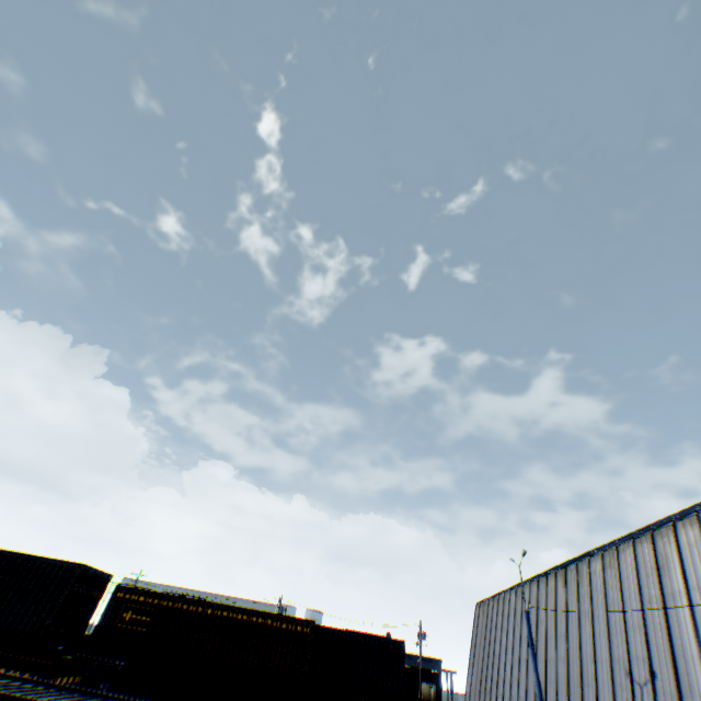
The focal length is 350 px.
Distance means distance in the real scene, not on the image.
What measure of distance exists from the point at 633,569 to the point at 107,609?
1136 inches

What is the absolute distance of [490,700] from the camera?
28.9 m

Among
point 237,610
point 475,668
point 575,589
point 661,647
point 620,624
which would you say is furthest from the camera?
point 475,668

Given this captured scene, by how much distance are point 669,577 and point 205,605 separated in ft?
78.4

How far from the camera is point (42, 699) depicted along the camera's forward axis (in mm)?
7023

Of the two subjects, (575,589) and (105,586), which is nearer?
(105,586)

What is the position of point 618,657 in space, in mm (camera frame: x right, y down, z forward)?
(13120, 15052, 17172)

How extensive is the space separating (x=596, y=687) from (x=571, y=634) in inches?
135

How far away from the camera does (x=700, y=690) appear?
12945 mm

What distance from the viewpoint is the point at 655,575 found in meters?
16.3

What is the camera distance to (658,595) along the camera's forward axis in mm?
15844

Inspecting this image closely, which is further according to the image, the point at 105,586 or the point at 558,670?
the point at 558,670

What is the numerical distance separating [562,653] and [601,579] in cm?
597

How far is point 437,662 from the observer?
54.7 metres

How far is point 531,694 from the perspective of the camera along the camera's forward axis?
76.7 feet

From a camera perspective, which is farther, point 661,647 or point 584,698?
point 584,698

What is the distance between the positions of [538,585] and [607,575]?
9.01m

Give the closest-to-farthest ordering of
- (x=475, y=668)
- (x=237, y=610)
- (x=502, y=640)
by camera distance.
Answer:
(x=237, y=610), (x=502, y=640), (x=475, y=668)

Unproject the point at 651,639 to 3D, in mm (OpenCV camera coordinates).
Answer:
(13450, 12911, 15680)

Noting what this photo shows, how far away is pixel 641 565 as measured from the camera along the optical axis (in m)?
17.5

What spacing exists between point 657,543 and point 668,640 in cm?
388

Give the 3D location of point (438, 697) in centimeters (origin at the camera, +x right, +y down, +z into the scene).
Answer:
(1311, 5155, 5212)

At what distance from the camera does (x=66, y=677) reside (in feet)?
42.1
